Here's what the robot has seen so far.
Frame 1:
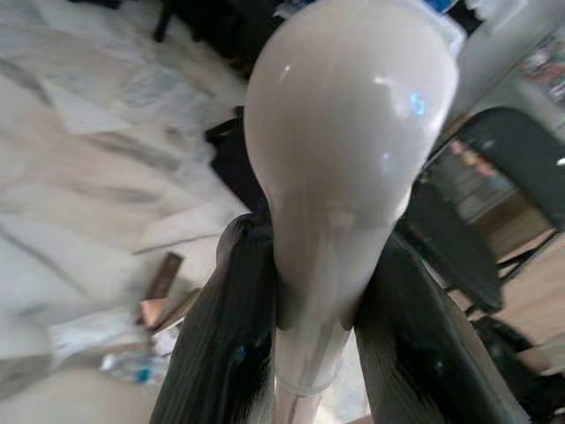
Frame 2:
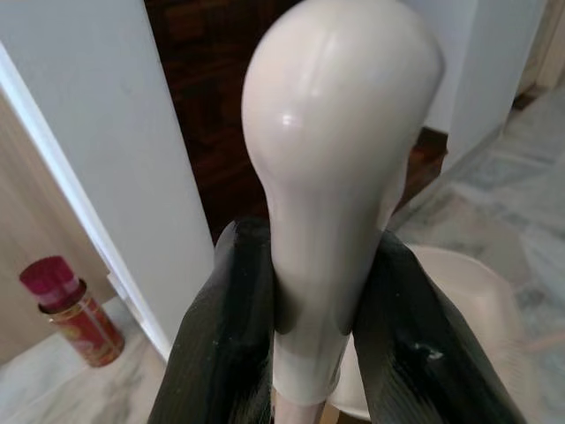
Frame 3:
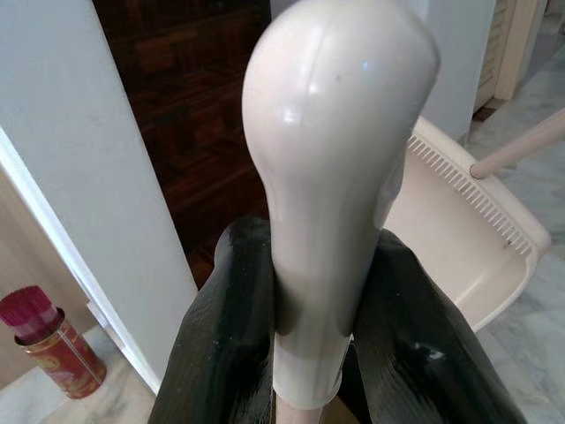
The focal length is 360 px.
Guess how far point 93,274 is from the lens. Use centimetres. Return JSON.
{"value_cm": 53.3}
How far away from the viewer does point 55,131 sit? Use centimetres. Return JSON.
{"value_cm": 42.9}
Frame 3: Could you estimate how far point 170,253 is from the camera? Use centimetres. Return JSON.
{"value_cm": 62.7}
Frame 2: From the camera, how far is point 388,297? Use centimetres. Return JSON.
{"value_cm": 6.4}
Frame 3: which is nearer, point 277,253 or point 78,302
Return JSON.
{"value": "point 277,253"}
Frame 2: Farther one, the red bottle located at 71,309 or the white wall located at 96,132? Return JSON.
{"value": "red bottle"}
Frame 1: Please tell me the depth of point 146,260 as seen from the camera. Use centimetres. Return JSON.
{"value_cm": 87.8}
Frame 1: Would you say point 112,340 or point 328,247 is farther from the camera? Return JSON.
{"value": "point 112,340"}
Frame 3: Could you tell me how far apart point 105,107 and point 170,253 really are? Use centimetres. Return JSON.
{"value_cm": 26.8}
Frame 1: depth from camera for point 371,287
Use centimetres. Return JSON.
{"value_cm": 7.4}
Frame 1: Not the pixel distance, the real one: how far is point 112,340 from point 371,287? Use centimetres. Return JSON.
{"value_cm": 79.4}
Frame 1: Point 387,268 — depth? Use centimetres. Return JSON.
{"value_cm": 7.0}
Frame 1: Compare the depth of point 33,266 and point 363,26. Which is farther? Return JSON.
{"value": "point 33,266"}
